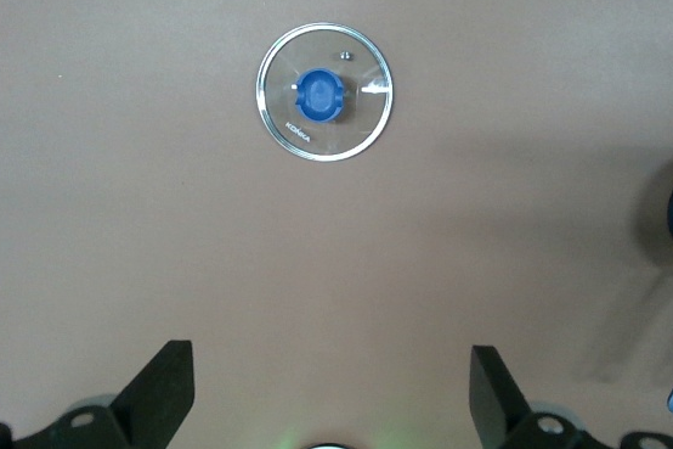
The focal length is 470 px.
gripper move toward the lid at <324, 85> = Left by 3.3 cm, then up by 15.2 cm, then forward by 39.1 cm.
